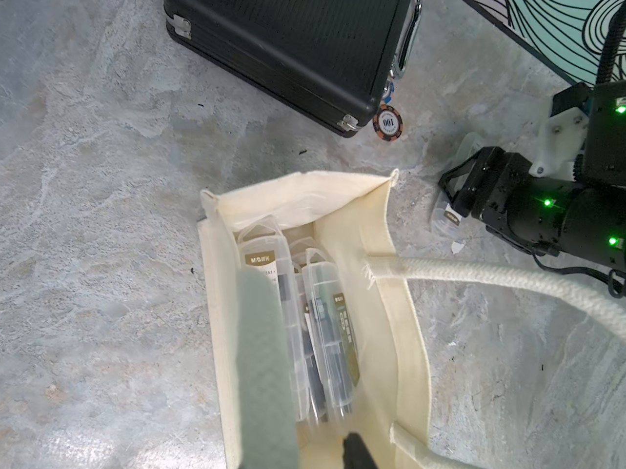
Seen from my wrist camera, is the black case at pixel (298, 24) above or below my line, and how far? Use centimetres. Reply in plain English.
Target offset 13.3 cm up.
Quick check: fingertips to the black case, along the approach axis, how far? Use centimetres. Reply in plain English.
Approx. 30.3 cm.
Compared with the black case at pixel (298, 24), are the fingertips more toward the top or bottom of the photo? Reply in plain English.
The fingertips are closer to the bottom edge than the black case at pixel (298, 24).
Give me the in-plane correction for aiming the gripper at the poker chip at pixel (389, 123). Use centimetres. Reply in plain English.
About 10.1 cm to the right and 4.5 cm up.
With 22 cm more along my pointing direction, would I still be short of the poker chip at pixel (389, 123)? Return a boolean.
true
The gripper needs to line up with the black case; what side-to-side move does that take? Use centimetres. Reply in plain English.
0.8 cm to the left.
